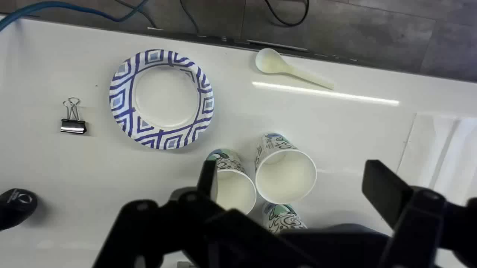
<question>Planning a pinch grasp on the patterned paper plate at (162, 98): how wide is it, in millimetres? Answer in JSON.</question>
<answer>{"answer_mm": 150}</answer>
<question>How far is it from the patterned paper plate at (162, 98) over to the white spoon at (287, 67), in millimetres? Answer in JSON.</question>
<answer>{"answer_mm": 206}</answer>
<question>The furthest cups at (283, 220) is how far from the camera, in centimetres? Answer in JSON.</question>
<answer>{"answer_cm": 44.9}</answer>
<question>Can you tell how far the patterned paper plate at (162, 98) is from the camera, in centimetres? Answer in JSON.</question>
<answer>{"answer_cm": 43.7}</answer>
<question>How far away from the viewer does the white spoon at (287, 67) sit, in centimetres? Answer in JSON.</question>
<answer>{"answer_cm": 43.8}</answer>
